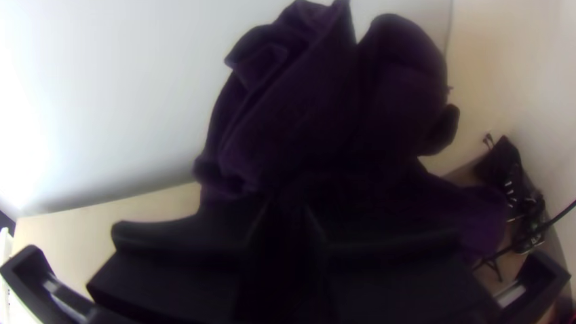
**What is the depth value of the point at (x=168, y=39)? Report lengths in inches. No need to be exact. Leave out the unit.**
11

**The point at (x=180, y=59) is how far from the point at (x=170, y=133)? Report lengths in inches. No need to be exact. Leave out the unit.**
7

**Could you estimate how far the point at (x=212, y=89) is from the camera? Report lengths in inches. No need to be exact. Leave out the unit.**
15

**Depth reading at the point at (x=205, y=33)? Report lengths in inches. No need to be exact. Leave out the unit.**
12

